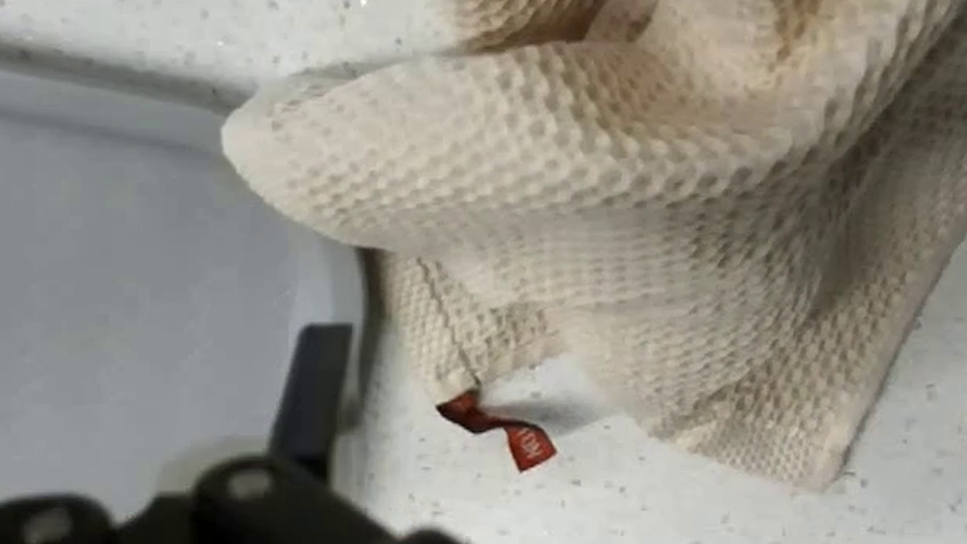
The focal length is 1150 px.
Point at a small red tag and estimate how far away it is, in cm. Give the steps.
Pixel: (464, 413)
Edge pixels: (457, 398), (545, 459)
Apparent span = √((545 − 457)² + (459 − 398)²) = 107 px
True span ≈ 3.3 cm
Depth = focal length × true span ÷ apparent span = 1150 × 3.3 ÷ 107 = 35.5 cm
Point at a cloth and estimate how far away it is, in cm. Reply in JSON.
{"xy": [661, 185], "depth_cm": 21.4}
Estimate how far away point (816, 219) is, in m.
0.261
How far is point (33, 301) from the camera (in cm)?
33.1
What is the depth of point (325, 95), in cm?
26.8
